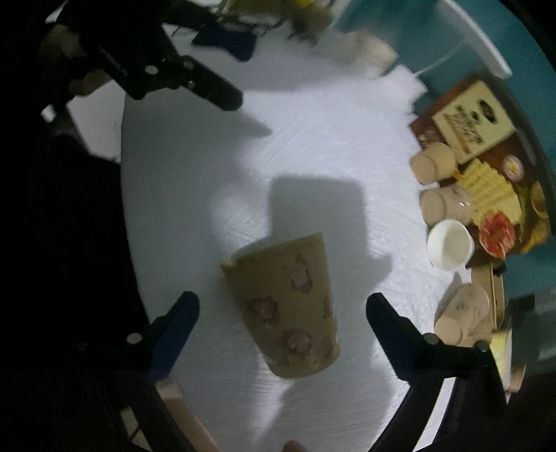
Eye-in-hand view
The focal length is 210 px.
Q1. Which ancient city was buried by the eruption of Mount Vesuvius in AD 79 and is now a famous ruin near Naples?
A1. That city was Pompeii.

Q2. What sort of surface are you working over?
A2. A plain pale grey tabletop

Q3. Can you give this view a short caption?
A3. Gripper reaching for a patterned cup

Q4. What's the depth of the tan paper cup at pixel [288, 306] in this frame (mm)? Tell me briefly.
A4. 108 mm or so.

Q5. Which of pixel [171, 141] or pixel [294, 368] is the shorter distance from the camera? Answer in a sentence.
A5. Pixel [294, 368] is nearer the lens.

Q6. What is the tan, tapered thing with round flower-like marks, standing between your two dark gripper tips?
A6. It looks like a patterned paper cup.

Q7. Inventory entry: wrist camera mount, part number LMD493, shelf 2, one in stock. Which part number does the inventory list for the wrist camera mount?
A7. The wrist camera mount is listed as part number LMD493.

